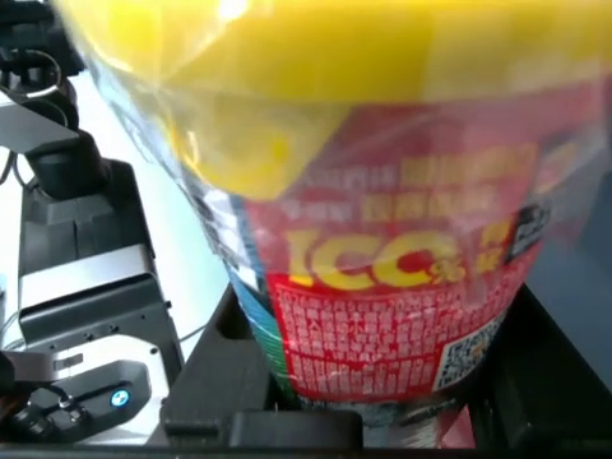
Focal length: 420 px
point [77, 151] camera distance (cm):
55.7
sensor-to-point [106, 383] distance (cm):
45.5
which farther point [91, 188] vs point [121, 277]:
point [91, 188]
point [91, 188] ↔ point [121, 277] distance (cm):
16.5
